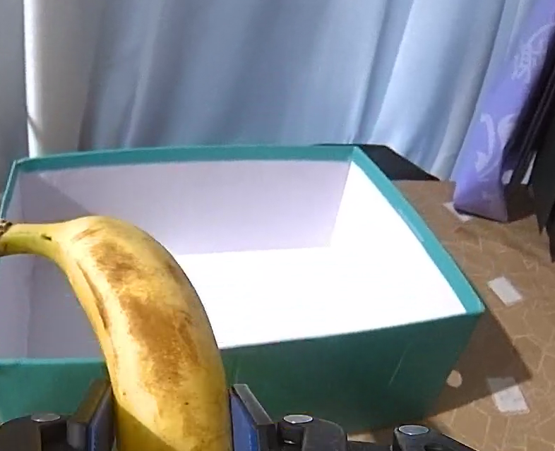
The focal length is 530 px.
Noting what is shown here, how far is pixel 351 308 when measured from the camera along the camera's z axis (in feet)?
1.485

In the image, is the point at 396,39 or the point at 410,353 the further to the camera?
the point at 396,39

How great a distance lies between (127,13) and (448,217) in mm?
433

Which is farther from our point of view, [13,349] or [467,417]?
[467,417]

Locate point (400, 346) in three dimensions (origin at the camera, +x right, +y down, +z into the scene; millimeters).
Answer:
(72, 67, 293)

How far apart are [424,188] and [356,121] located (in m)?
0.150

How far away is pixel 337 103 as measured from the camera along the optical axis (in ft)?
2.358

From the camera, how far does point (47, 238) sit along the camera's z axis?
0.568 feet

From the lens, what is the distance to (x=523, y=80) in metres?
0.512

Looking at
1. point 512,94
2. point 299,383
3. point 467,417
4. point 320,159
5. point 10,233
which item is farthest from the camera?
point 512,94

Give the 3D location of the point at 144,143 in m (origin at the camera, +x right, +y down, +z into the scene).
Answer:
(-0.164, -0.104, 0.643)

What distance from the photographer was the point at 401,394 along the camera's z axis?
0.330 m

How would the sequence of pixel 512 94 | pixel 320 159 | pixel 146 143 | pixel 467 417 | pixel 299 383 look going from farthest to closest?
pixel 146 143
pixel 512 94
pixel 320 159
pixel 467 417
pixel 299 383

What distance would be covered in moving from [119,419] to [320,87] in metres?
0.630

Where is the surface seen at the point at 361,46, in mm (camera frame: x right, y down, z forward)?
(117, -234, 668)

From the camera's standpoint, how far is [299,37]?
25.18 inches

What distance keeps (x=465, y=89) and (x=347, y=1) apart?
228 millimetres

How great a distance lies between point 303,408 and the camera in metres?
0.302

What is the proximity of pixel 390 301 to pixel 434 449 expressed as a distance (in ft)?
1.089

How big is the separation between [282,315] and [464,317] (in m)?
0.172

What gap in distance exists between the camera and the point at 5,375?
219 millimetres

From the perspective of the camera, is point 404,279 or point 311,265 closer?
point 404,279

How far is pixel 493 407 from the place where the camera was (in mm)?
386
